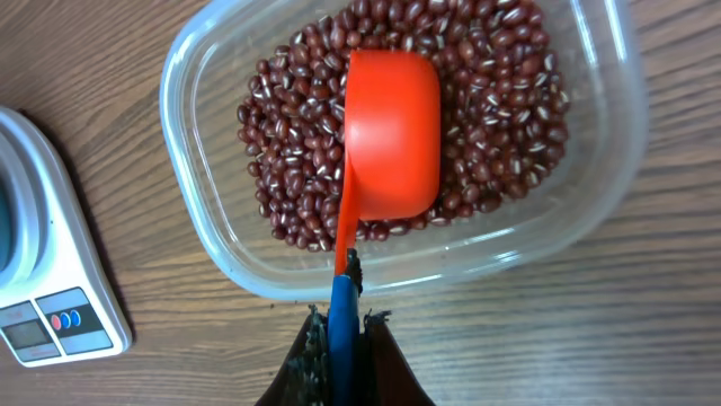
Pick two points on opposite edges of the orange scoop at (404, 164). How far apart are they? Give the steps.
True size ≈ 3.1 cm
Endpoints: (344, 161), (438, 167)
Size in the image = √((438 - 344)² + (167 - 161)²) = 94 px
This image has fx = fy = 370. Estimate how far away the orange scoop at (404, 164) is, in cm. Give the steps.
Distance = focal length × true size / size in the image = 370 × 3.1 / 94 = 12.2 cm
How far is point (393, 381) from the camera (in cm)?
6.0
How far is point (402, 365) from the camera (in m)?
0.066
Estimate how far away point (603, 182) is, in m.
0.100
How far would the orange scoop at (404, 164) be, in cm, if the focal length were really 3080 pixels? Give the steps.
Distance = focal length × true size / size in the image = 3080 × 3.1 / 94 = 101.6 cm
